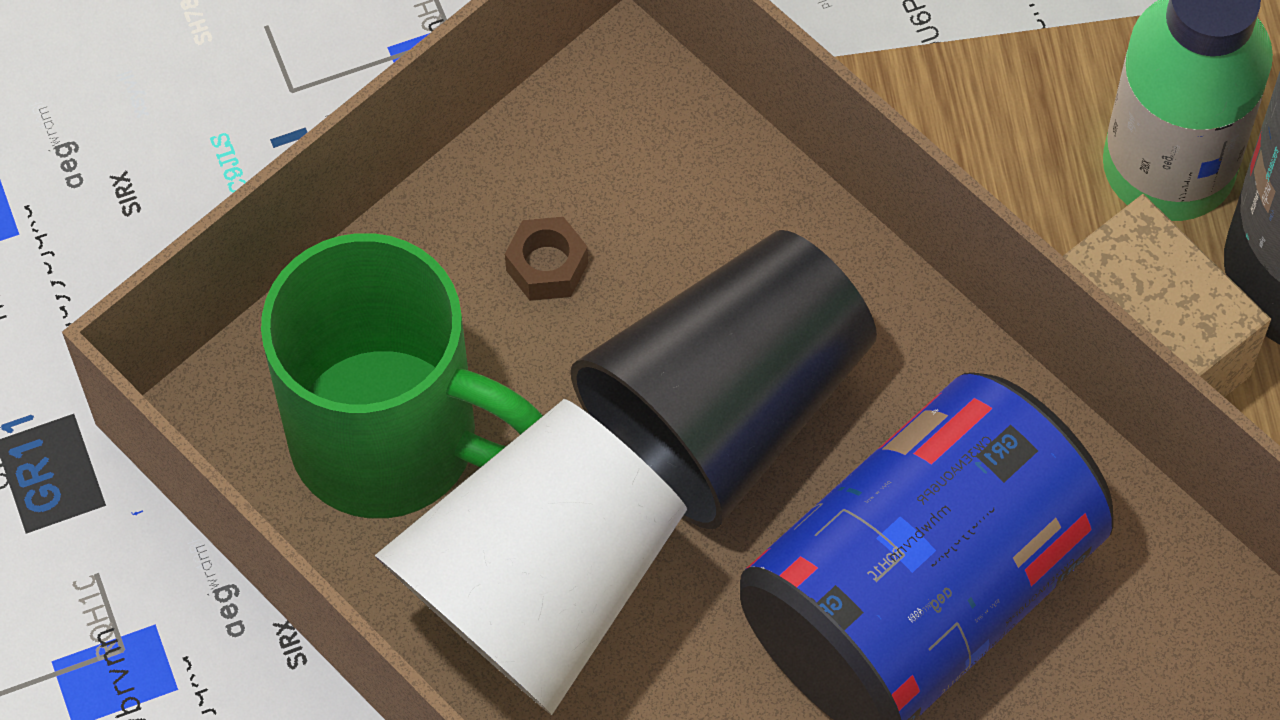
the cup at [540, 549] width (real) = 8.1 centimetres
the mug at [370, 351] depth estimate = 120.1 centimetres
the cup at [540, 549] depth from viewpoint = 107.1 centimetres
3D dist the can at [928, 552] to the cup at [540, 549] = 12.6 centimetres
